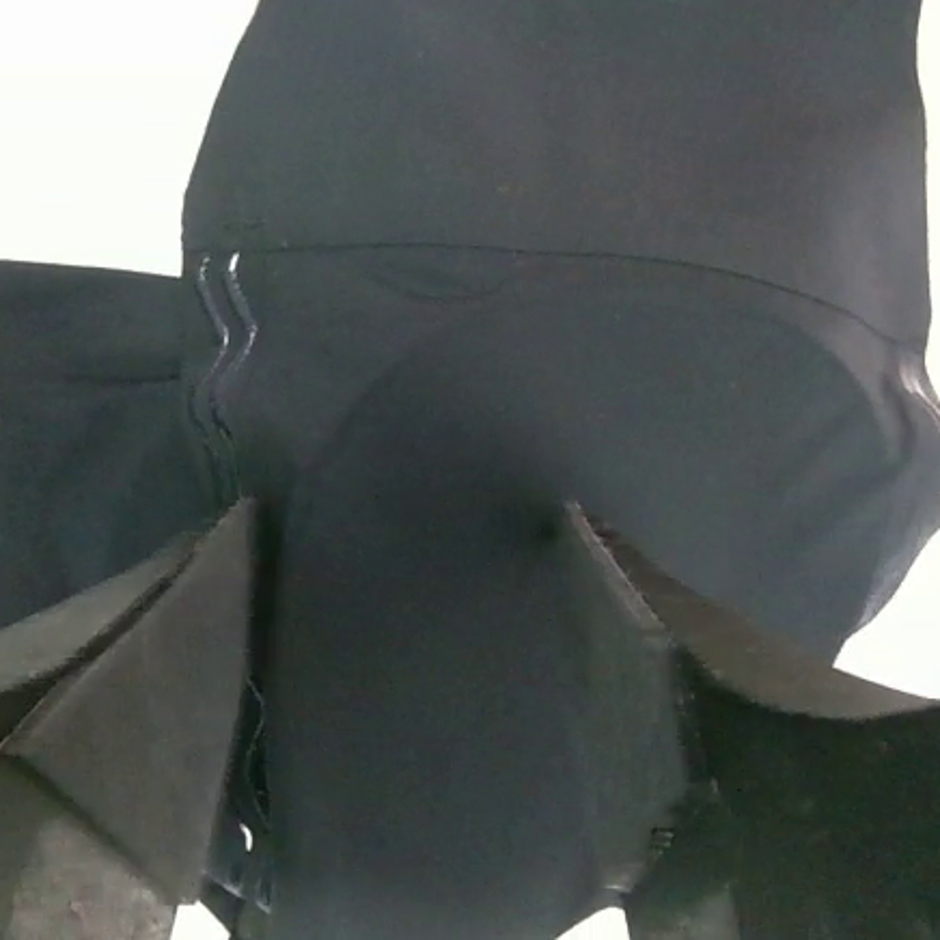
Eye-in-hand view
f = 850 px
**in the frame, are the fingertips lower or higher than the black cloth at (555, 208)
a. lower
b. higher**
a.

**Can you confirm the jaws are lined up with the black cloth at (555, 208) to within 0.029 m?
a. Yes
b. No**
b.

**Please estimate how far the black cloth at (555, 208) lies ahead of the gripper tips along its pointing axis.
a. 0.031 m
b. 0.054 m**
b.

